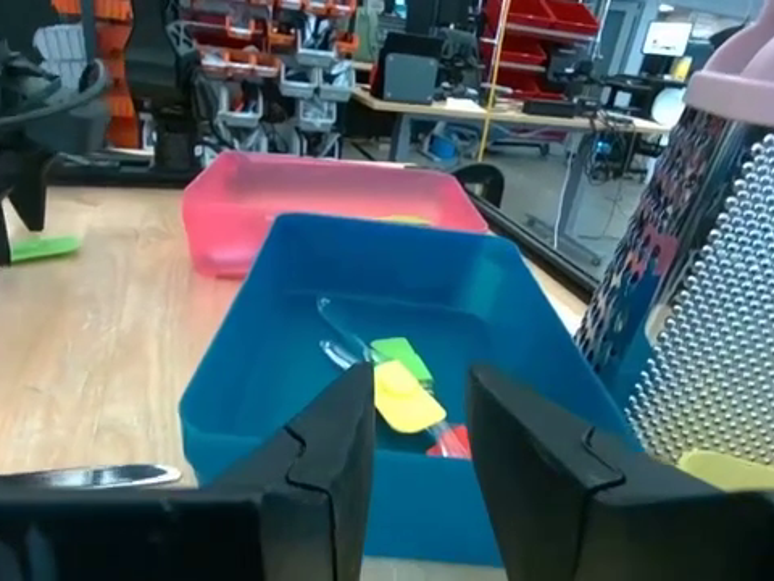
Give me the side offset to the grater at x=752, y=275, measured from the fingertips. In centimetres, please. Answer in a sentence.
To be in line with the grater at x=752, y=275, the fingertips should slide 15.1 centimetres to the right.

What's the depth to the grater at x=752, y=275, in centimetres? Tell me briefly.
The depth of the grater at x=752, y=275 is 21.8 centimetres.

